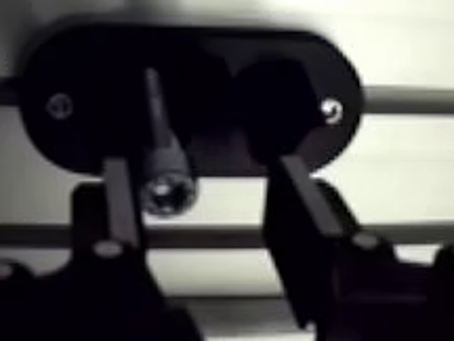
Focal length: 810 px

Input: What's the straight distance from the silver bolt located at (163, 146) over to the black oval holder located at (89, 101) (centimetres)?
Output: 3.8 centimetres.
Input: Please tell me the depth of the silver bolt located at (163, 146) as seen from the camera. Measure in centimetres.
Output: 20.3 centimetres.
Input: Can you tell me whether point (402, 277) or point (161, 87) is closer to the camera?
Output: Point (402, 277).
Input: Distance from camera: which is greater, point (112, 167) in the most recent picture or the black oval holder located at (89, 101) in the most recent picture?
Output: The black oval holder located at (89, 101) in the most recent picture.
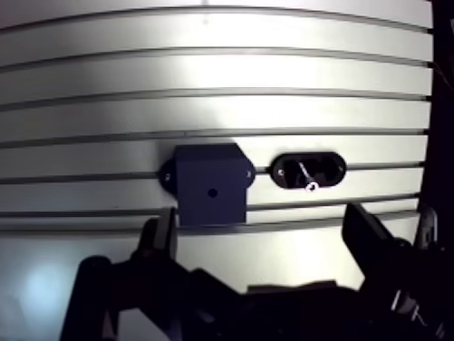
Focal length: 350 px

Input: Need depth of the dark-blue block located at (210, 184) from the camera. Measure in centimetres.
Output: 36.5 centimetres.
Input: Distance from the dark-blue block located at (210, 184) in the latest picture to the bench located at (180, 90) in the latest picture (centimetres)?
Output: 12.4 centimetres.
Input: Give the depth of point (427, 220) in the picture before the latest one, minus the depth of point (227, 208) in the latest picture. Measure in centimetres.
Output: -9.1 centimetres.
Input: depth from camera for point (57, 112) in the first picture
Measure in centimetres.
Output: 23.0 centimetres.
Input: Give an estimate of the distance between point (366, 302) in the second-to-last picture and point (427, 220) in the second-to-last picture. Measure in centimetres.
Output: 17.0 centimetres.
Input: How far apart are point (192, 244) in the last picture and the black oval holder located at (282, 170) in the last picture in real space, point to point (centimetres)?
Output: 15.1 centimetres.
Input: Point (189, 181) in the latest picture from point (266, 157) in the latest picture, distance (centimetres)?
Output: 12.0 centimetres.
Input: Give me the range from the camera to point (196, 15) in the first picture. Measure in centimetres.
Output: 23.5 centimetres.
